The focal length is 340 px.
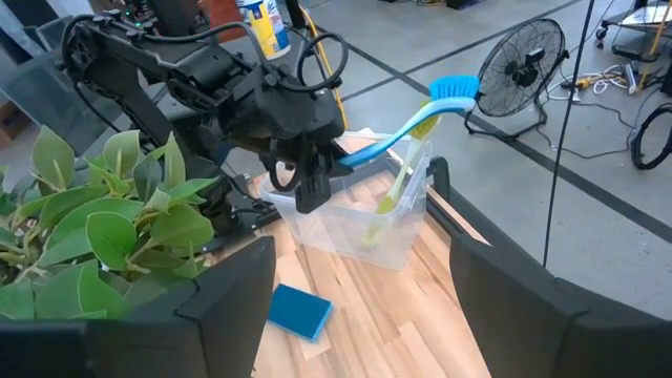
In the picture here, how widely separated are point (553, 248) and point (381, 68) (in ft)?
7.308

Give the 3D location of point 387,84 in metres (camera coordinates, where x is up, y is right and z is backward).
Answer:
(0.897, 0.462, -2.858)

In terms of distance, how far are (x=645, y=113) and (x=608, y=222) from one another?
0.847m

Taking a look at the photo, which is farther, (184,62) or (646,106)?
(646,106)

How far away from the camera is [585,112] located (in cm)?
194.6

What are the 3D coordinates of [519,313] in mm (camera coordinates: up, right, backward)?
(-26, 40, -72)

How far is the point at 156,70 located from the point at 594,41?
10.287 feet

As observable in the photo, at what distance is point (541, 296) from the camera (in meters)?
0.066

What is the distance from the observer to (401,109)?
2.515 meters

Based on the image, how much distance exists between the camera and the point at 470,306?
92 mm

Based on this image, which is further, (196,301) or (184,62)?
(184,62)

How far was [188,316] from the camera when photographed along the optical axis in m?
0.058

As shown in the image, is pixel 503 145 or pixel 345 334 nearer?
pixel 345 334

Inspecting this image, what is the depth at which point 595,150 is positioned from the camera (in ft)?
5.631

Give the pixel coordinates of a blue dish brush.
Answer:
(394, 134)

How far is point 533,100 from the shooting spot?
205.5 cm

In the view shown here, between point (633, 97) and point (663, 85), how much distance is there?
128 mm

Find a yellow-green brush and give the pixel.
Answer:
(391, 197)

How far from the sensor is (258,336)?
0.289ft
